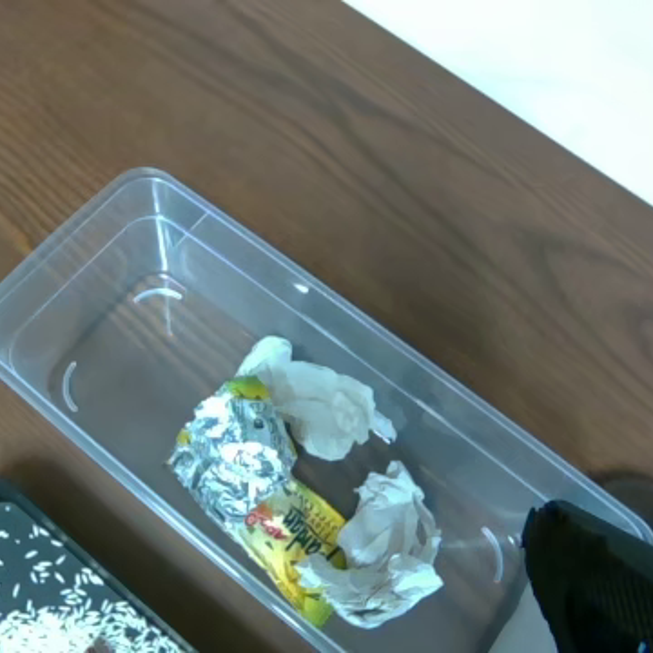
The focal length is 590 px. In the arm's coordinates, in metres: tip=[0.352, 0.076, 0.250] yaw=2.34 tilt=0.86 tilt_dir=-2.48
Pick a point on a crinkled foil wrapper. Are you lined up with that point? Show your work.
Crinkled foil wrapper: at (233, 459)
Spot straight below the gripper: (186, 563)
Error right in the picture ~ 0.021 m
Error up in the picture ~ 0.052 m
Picture right, in the arm's axes = (cos(yaw), sin(yaw)) = (cos(2.34), sin(2.34)) = (-0.696, 0.718)
Picture up, in the arm's axes = (-sin(yaw), cos(yaw)) = (-0.718, -0.696)
Move = error right * picture right + error up * picture up = 0.021 * (-0.696, 0.718) + 0.052 * (-0.718, -0.696) = (-0.052, -0.021) m
New position = tip + move = (0.352, 0.076) + (-0.052, -0.021) = (0.300, 0.055) m
Distance to move = sqrt((-0.052)**2 + (-0.021)**2) = 0.056 m
Lined up (within 0.02 m)? 0.056 >= 0.02, so no
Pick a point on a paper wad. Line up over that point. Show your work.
Paper wad: at (390, 537)
Spot straight below the gripper: (186, 563)
Error right in the picture ~ 0.108 m
Error up in the picture ~ 0.014 m
Picture right, in the arm's axes = (cos(yaw), sin(yaw)) = (cos(2.34), sin(2.34)) = (-0.696, 0.718)
Picture up, in the arm's axes = (-sin(yaw), cos(yaw)) = (-0.718, -0.696)
Move = error right * picture right + error up * picture up = 0.108 * (-0.696, 0.718) + 0.014 * (-0.718, -0.696) = (-0.085, 0.068) m
New position = tip + move = (0.352, 0.076) + (-0.085, 0.068) = (0.267, 0.144) m
Distance to move = sqrt((-0.085)**2 + 0.068**2) = 0.109 m
Lined up before the move (within 0.02 m)? 0.109 >= 0.02, so no
